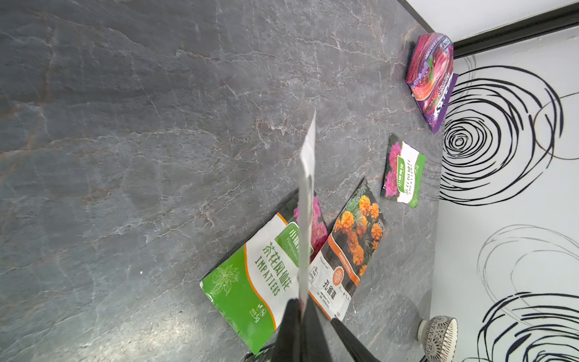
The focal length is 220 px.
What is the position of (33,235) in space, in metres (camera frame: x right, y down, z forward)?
(-0.148, 0.029, 0.136)

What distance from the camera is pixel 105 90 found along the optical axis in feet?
0.493

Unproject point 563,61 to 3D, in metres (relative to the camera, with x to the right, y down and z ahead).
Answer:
(0.549, -0.223, 0.420)

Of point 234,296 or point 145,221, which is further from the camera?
point 234,296

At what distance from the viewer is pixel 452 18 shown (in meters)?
0.450

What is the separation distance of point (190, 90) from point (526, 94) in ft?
2.183

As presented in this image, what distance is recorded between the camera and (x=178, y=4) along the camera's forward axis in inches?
6.73

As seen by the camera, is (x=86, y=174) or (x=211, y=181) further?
(x=211, y=181)

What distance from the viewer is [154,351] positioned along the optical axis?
0.180m

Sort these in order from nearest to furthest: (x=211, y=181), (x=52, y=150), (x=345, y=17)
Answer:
(x=52, y=150), (x=211, y=181), (x=345, y=17)

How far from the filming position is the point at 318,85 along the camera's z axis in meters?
0.265

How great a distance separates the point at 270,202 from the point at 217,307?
0.329ft

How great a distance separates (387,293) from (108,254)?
1.408 feet

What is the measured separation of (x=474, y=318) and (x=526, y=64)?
56.3 cm

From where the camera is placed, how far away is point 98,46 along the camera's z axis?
5.77 inches

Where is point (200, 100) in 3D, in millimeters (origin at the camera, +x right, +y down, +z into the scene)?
(-73, -62, 186)

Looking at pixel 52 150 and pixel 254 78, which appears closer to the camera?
pixel 52 150

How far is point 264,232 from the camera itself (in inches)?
9.09

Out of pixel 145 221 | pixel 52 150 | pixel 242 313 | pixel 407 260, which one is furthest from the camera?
pixel 407 260

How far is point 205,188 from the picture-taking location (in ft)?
0.638

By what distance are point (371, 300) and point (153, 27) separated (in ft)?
1.438

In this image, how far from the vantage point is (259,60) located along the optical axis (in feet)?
0.707

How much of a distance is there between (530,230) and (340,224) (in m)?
0.474
